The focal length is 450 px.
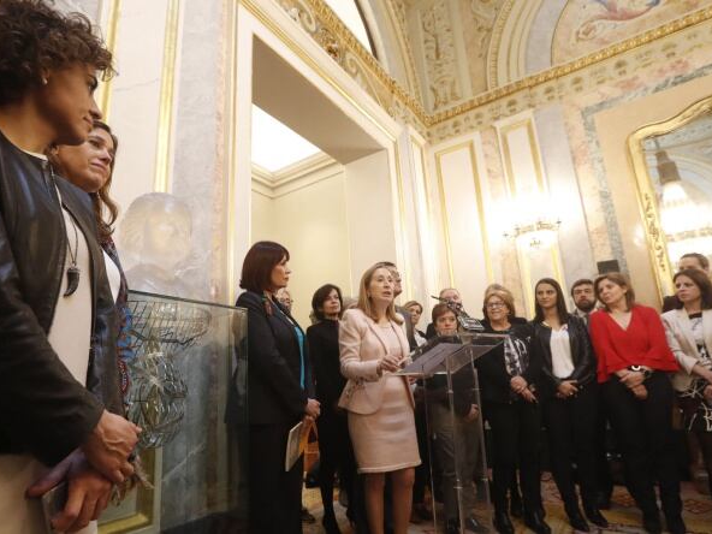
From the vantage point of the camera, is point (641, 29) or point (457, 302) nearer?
point (457, 302)

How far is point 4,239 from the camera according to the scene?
0.62m

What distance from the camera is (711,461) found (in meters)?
2.66

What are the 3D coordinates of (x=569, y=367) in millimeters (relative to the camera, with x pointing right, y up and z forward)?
(1378, -651, 2998)

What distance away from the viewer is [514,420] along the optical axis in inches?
110

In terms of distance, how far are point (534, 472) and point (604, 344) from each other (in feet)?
2.97

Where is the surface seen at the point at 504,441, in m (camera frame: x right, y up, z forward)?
(0.89, -1.05, 2.76)

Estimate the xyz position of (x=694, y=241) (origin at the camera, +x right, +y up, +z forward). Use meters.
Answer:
(3.44, 0.26, 4.77)

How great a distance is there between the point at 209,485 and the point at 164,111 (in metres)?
2.08

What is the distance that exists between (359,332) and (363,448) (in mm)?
587

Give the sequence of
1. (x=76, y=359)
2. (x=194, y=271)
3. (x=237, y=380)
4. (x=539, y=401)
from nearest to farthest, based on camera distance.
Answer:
1. (x=76, y=359)
2. (x=237, y=380)
3. (x=194, y=271)
4. (x=539, y=401)

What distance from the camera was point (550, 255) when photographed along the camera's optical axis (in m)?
5.41

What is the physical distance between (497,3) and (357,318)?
5.89 metres

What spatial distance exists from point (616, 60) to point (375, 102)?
293cm

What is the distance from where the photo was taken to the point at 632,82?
5423 mm

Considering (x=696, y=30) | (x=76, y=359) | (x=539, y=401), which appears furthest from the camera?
(x=696, y=30)

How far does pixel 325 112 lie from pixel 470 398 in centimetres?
337

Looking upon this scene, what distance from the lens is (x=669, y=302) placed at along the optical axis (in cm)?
387

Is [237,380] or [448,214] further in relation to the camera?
[448,214]

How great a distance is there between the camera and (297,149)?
24.8ft

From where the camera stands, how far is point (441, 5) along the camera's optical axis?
673cm

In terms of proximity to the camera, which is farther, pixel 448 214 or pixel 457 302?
pixel 448 214

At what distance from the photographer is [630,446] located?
273 cm
